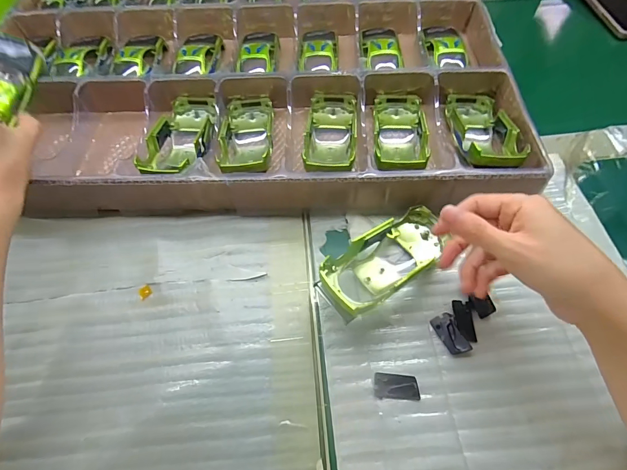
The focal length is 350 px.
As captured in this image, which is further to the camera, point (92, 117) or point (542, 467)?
point (92, 117)

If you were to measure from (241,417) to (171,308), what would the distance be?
11.3cm

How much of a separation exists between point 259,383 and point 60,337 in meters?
0.185

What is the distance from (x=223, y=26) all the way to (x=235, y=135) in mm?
201

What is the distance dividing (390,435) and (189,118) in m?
0.387

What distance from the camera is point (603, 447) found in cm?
24.8

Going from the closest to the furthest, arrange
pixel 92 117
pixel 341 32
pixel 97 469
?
1. pixel 97 469
2. pixel 92 117
3. pixel 341 32

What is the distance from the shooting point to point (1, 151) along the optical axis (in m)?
0.285

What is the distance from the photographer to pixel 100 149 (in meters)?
0.431

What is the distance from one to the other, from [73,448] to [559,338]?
37.6cm

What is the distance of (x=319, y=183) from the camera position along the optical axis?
0.326 m

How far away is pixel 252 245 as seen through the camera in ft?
1.131

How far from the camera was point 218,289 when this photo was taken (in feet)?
1.049

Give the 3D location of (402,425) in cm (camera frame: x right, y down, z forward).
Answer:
(6.5, 13.9, 25.8)

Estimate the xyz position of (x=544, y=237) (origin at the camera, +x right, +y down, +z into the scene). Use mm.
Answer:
(145, 2, 221)

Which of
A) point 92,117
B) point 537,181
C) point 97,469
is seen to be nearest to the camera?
point 97,469

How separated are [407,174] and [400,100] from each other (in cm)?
14.3

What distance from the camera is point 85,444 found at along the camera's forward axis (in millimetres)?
260

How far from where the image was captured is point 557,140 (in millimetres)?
403

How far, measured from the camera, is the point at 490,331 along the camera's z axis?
0.292 meters

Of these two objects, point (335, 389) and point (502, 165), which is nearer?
point (335, 389)

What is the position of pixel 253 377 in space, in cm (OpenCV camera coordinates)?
(-4.8, 11.3, 28.0)

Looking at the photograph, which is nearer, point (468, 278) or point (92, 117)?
point (468, 278)
